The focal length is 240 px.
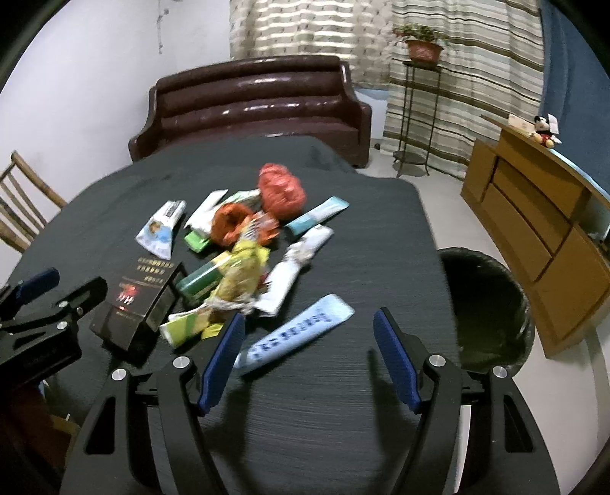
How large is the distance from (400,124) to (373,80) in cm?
50.0

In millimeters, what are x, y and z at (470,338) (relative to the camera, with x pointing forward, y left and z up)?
(324, -287, -146)

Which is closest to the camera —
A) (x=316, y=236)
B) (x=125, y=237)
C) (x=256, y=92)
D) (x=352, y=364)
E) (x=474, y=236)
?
(x=352, y=364)

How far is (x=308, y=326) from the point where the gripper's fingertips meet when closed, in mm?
13

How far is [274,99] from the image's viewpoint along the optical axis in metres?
1.705

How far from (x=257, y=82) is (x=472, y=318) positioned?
217.5 cm

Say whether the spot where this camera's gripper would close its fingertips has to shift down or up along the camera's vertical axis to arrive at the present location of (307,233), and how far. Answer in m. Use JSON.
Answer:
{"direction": "up", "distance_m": 0.056}

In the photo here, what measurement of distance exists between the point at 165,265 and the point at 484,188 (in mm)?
1616

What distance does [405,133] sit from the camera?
5.284 feet

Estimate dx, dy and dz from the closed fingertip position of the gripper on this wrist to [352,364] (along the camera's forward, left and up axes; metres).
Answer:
(0.003, -0.026, -0.030)

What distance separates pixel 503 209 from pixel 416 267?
128.2cm

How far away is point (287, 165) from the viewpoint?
0.410 metres

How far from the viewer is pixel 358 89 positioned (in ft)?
5.807

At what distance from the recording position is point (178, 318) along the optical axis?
0.132m

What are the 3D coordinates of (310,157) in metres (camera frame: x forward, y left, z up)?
(0.443, -0.004, 0.199)

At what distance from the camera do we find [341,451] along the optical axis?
0.092 metres

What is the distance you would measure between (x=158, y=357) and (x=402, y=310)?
180 mm

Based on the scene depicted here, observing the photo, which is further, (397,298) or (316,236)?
(316,236)

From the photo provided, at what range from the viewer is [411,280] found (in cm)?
17.9

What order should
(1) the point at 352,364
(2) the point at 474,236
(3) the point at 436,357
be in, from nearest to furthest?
(3) the point at 436,357 < (1) the point at 352,364 < (2) the point at 474,236

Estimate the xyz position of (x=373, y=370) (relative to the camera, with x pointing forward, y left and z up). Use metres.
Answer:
(0.128, -0.039, -0.070)

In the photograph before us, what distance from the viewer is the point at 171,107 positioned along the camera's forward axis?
150.1 cm

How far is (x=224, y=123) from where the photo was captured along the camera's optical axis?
165.8 centimetres

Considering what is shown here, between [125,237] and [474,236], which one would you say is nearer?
[125,237]

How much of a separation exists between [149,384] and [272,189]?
0.200m

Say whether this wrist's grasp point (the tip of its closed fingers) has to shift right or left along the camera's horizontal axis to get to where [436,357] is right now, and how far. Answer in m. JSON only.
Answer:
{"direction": "right", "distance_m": 0.045}

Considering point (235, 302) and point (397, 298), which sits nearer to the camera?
point (235, 302)
